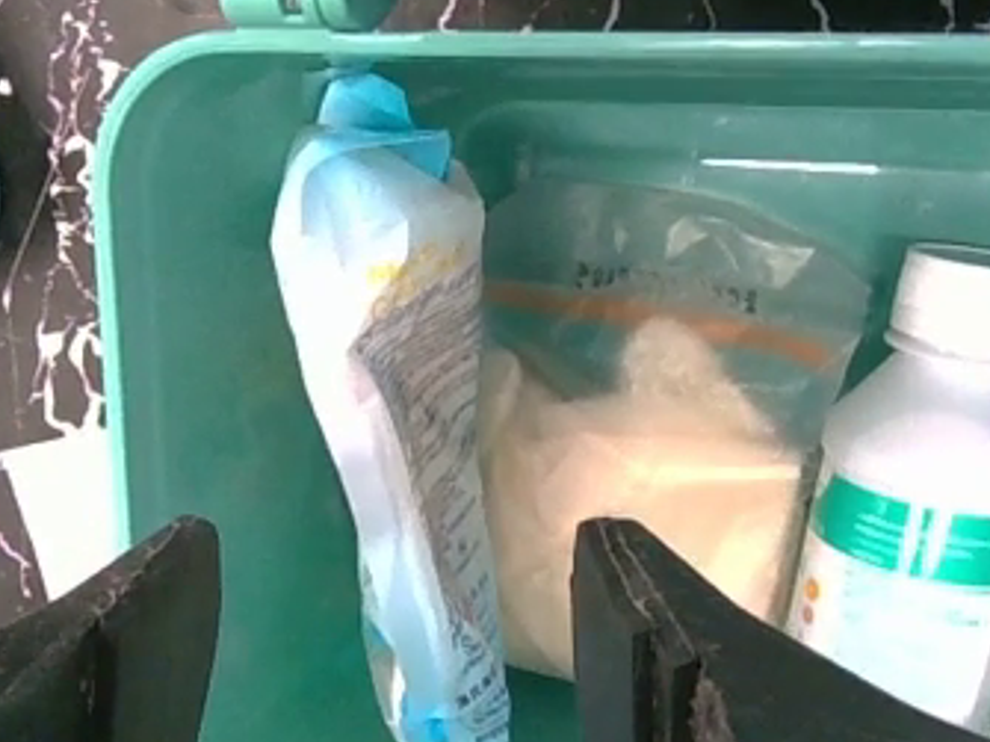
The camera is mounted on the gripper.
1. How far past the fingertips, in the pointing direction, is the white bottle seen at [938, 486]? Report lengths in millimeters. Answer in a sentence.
For the fingertips to be even with the white bottle seen at [938, 486], the arm must advance 40 mm.
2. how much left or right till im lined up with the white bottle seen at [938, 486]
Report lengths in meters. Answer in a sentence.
For the fingers to line up with the white bottle seen at [938, 486], the hand should shift 0.097 m right.
